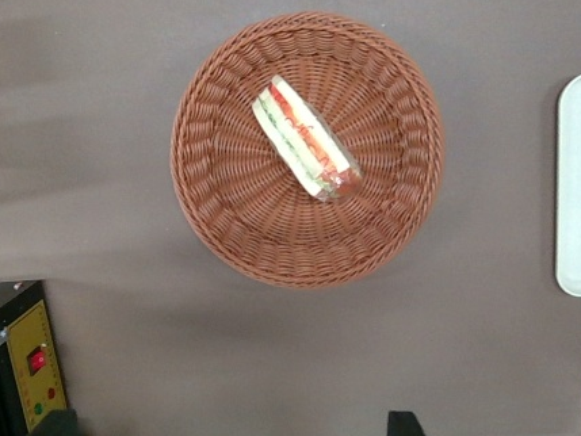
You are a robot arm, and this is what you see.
> From the camera's point of view, which is nearer: point x=348, y=30 or point x=580, y=424?
point x=348, y=30
> Has point x=436, y=150 got more than 87 centimeters of space between it and the camera? (Y/N)
N
> Which one is closer up, point x=271, y=119 or point x=369, y=298?
point x=271, y=119
> Find the distance between point x=122, y=325 and the camera. Round it.
67 centimeters
> Tell me the distance from the viewpoint to point x=220, y=224. Round it.
61 centimeters
> dist point x=220, y=224 to point x=436, y=150? Round it.
25 centimeters
